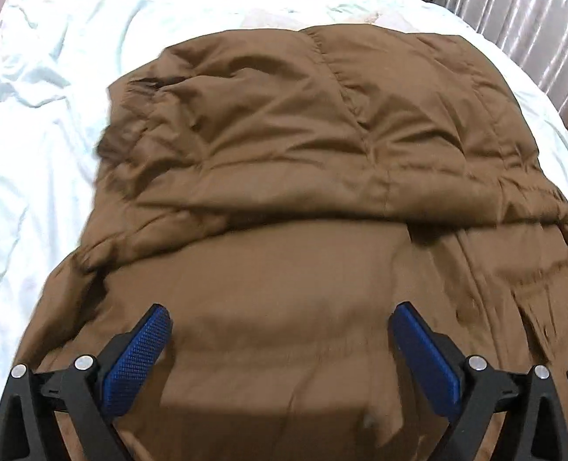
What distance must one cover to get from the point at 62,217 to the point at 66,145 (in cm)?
11.4

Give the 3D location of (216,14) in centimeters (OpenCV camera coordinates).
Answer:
(-12.7, -41.9, 38.6)

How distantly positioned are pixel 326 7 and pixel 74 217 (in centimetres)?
54.3

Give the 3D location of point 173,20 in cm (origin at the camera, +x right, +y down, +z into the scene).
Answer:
(-21.4, -42.0, 38.2)

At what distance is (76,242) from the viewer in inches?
7.59

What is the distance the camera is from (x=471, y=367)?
0.057 m

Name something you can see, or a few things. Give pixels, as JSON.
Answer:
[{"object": "brown padded coat", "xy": [323, 171]}]

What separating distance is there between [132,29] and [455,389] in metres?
0.671

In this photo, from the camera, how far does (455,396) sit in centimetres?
5.3

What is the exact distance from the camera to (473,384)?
0.052m

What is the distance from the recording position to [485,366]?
5.6 cm

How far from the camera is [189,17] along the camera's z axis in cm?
38.5

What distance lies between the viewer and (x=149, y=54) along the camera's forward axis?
32.9cm

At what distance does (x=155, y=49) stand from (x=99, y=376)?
470 millimetres

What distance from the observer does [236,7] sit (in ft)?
1.307
